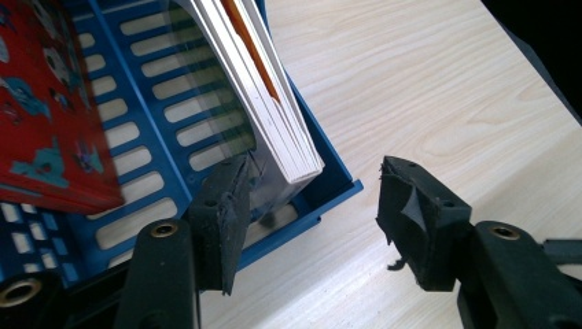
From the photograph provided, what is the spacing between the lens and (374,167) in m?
0.278

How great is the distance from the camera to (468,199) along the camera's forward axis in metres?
0.288

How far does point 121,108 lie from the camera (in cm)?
24.6

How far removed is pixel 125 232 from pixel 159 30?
182mm

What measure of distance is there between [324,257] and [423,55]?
0.821 ft

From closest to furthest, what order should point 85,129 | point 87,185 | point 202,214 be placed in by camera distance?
point 202,214, point 87,185, point 85,129

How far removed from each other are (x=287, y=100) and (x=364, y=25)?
0.252 meters

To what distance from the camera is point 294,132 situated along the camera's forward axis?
12.8 cm

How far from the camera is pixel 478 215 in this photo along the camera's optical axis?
11.23 inches

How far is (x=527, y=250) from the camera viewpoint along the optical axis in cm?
6.1

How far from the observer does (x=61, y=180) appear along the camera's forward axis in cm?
14.9

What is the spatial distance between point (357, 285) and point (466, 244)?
188 millimetres

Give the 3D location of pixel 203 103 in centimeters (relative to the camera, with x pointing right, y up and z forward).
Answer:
(-7.5, 5.3, 25.9)

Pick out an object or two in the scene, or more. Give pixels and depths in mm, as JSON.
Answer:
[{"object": "red book", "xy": [48, 124], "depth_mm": 156}, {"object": "white-edged book", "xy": [275, 111], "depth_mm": 128}]

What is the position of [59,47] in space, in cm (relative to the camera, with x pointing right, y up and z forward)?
(-16.2, 8.2, 20.7)

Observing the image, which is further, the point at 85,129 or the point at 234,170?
the point at 85,129

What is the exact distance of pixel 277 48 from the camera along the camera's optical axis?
0.975 feet

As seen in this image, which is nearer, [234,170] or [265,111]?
[234,170]
